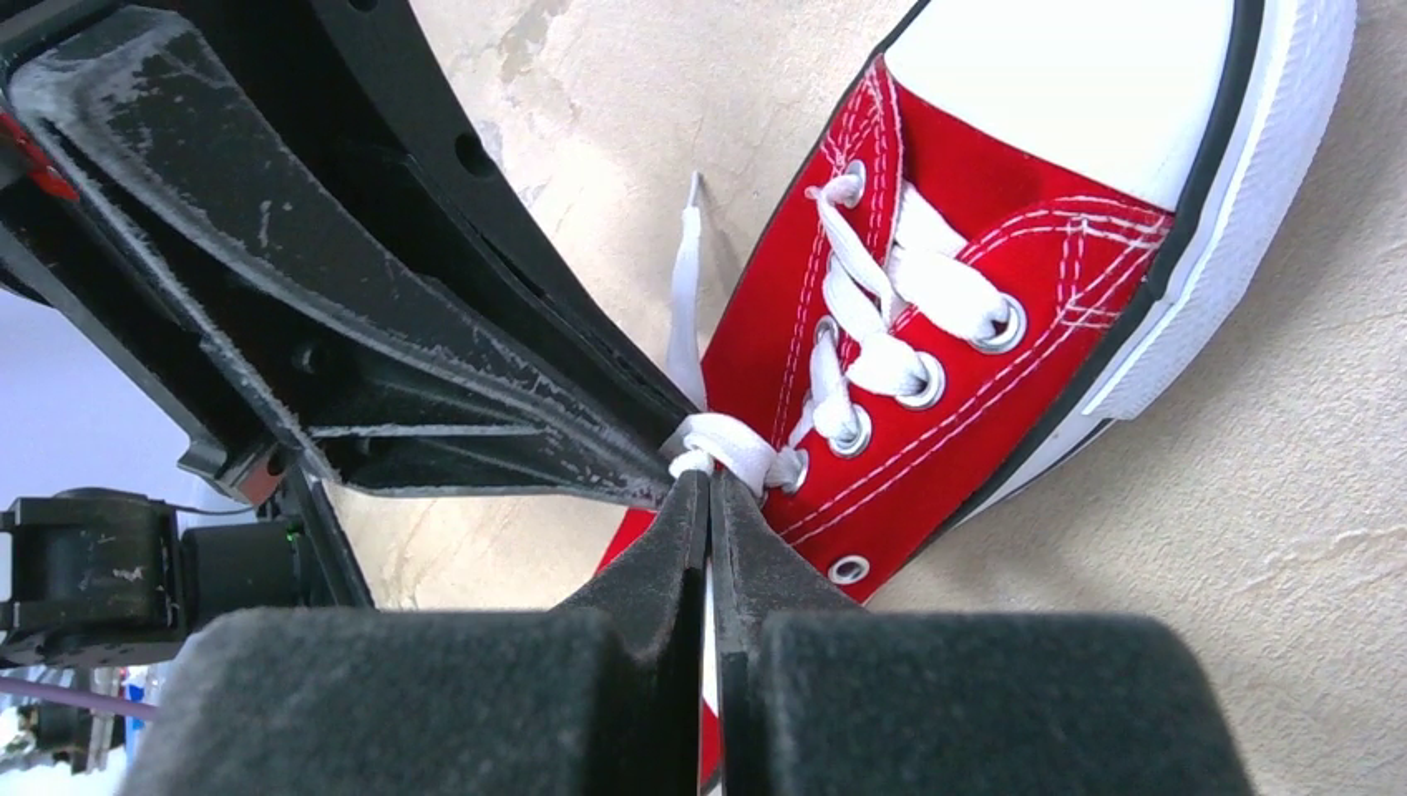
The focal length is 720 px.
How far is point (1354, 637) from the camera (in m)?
0.119
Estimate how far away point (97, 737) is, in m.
1.336
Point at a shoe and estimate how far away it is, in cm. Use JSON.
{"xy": [1037, 198], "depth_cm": 11.3}
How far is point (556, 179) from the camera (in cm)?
28.8
